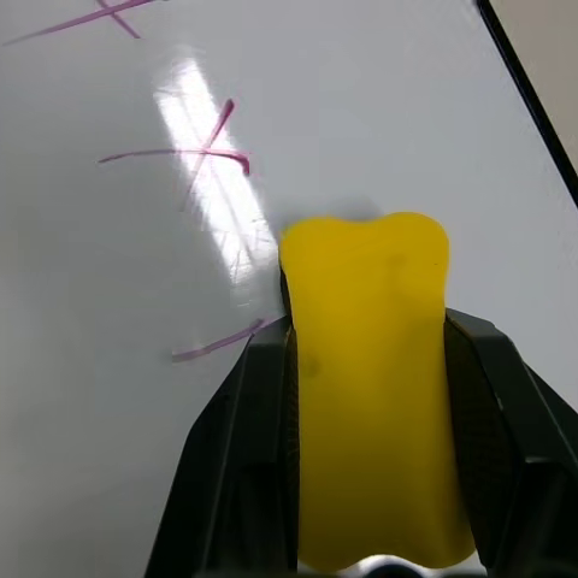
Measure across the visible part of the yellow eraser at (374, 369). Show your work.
Real span ≈ 6.0 cm
Opposite edges: (365, 220), (387, 553)
Apparent span = √((387 - 365)² + (553 - 220)²) = 334 px
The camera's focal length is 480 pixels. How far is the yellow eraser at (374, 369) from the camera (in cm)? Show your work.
Depth = focal length × real span / apparent span = 480 × 6.0 / 334 = 8.6 cm
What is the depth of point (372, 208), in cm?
12.8
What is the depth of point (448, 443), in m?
0.08
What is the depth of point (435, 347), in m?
0.09
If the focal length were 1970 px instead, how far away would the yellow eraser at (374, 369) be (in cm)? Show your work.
Depth = focal length × real span / apparent span = 1970 × 6.0 / 334 = 35.4 cm
